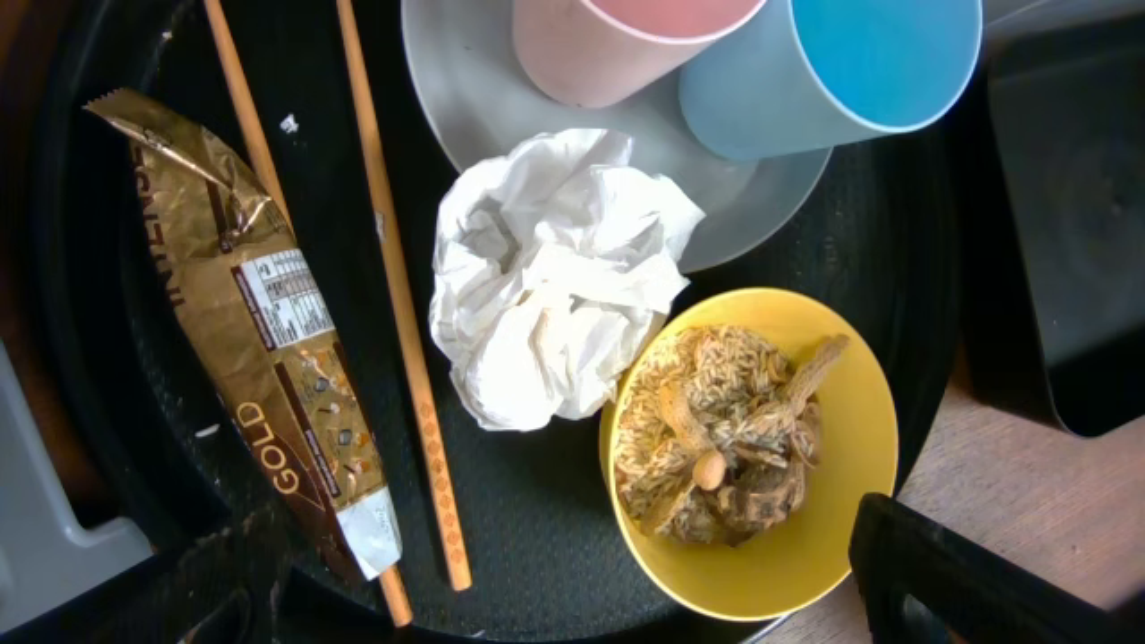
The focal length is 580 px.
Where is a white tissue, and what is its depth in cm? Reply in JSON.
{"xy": [566, 226], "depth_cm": 18.4}
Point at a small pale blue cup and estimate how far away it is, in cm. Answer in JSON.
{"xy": [793, 74], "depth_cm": 17.1}
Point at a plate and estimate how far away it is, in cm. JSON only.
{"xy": [487, 108], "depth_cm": 22.4}
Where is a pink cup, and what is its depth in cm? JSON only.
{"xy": [598, 47], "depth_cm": 16.9}
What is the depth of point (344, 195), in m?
0.214
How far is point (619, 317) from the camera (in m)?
0.192
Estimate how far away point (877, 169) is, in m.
0.281
